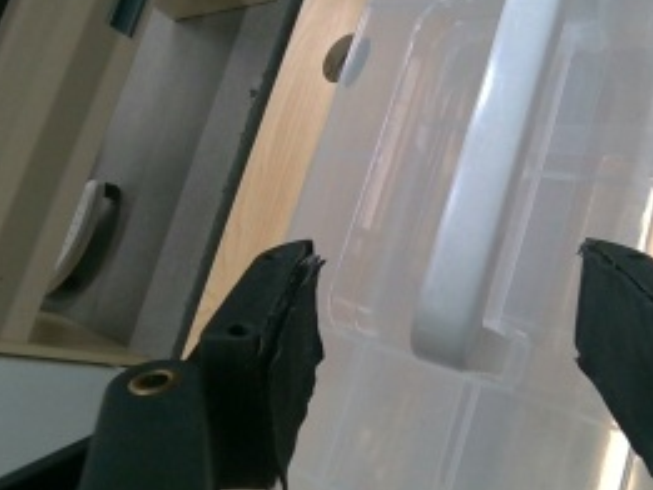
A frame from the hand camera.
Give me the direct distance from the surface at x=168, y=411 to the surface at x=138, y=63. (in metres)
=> 2.31
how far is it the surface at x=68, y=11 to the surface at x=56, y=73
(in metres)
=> 0.15
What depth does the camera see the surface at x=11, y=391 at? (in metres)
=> 1.33
